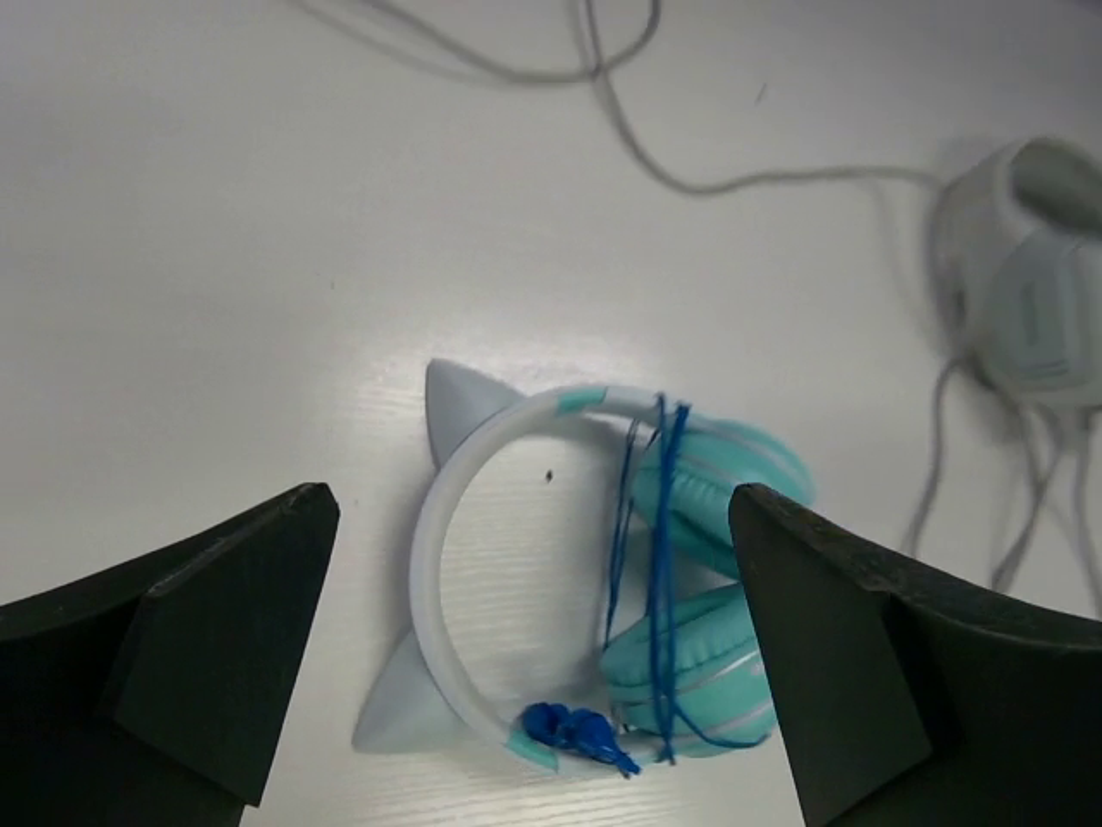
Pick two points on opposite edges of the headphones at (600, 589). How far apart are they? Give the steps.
Physical size ≈ 17.2 cm
Edge pixels: (571, 772), (633, 388)
Size in pixels = √((633 − 571)² + (772 − 388)²) = 389 px
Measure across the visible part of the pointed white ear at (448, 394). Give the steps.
Physical size ≈ 3.6 cm
Edge pixels: (427, 370), (476, 427)
Size in pixels = √((476 − 427)² + (427 − 370)²) = 75 px
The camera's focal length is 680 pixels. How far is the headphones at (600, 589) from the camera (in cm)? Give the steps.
Distance = focal length × physical size / size in pixels = 680 × 17.2 / 389 = 30.1 cm
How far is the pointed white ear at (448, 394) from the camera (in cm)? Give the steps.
Distance = focal length × physical size / size in pixels = 680 × 3.6 / 75 = 32.6 cm
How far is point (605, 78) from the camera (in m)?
0.389
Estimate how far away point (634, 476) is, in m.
0.316
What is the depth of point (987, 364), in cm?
44.4
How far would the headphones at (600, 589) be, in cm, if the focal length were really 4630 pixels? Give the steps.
Distance = focal length × physical size / size in pixels = 4630 × 17.2 / 389 = 204.7 cm
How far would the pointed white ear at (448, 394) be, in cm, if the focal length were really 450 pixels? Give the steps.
Distance = focal length × physical size / size in pixels = 450 × 3.6 / 75 = 21.6 cm
